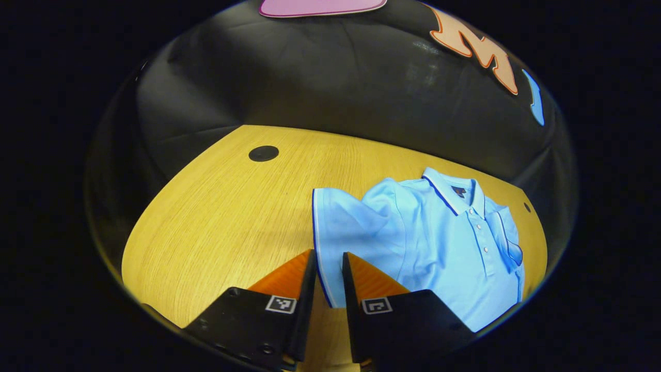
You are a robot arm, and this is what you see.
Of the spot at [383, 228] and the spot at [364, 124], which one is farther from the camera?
spot at [364, 124]
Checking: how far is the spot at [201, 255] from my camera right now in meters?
0.127
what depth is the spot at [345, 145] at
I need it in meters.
0.314
